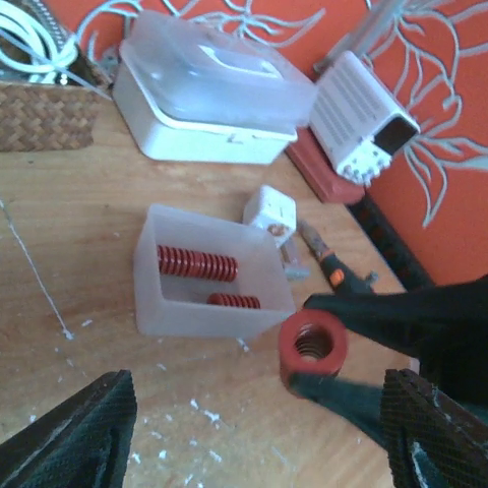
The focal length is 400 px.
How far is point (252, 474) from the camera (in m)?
0.34
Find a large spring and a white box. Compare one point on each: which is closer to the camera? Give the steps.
Large spring: pixel (177, 261), depth ≈ 40.8 cm
White box: pixel (165, 137), depth ≈ 49.8 cm
Depths: 40.8 < 49.8
Closer: large spring
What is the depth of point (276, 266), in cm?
42.9
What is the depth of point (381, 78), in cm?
77.4
